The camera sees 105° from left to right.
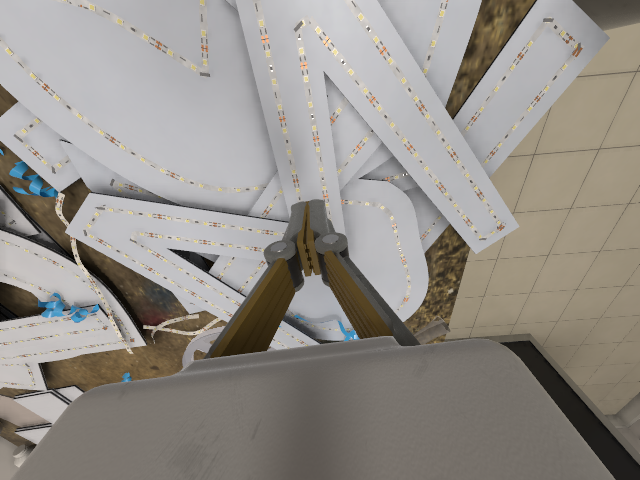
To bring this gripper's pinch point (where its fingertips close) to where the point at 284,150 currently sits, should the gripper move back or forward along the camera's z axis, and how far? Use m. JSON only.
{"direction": "forward", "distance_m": 0.034}

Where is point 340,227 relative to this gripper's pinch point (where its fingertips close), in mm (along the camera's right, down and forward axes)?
(27, -2, 72)

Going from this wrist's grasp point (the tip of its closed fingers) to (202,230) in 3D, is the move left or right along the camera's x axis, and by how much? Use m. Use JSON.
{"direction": "left", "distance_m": 0.109}

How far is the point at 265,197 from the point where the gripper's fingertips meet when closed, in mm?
79

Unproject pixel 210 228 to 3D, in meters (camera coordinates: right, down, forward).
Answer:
(-0.107, -0.011, 0.240)

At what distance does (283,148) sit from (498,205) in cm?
21.2

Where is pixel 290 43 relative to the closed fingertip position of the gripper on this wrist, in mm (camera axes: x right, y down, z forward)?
(-14, -127, 0)

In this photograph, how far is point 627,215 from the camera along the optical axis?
1.160m

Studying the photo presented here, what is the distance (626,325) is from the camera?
156.7 centimetres

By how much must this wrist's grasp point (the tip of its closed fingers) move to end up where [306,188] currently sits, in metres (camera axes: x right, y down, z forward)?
(-0.006, -0.036, 0.051)

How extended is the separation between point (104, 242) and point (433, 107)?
0.327m

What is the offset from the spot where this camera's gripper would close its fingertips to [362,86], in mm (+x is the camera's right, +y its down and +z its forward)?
(39, -106, 14)

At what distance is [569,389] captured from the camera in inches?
50.95

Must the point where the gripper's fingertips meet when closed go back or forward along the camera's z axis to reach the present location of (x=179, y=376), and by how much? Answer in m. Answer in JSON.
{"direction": "back", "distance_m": 0.117}

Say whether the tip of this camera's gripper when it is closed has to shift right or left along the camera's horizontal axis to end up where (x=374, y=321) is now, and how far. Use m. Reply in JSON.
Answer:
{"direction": "right", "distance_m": 0.024}

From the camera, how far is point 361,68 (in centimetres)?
18.0

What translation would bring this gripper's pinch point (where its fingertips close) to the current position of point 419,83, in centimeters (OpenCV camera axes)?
(8.3, -10.8, 1.4)

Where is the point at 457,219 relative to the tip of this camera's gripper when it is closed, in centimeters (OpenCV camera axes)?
(14.4, -1.0, 7.3)

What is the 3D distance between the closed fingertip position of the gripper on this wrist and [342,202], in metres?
0.082

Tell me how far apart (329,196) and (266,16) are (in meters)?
0.134
